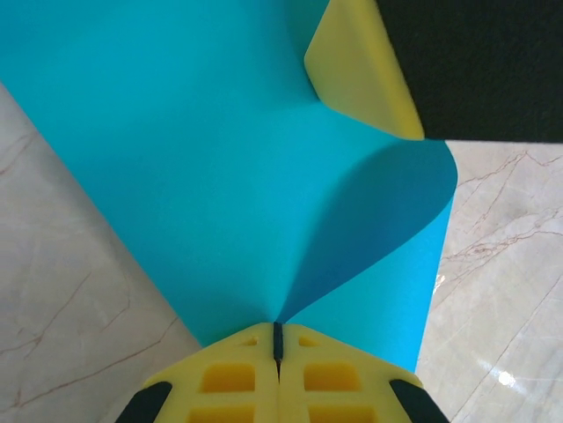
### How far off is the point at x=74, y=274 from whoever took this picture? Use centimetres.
7.7 cm.

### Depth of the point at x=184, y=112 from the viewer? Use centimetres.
8.3 cm.

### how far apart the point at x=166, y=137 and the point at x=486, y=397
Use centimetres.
16.9 cm.

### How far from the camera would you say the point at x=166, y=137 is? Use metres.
0.082 m.

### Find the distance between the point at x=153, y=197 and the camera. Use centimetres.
8.2 cm.

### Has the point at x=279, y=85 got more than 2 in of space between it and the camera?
Yes.

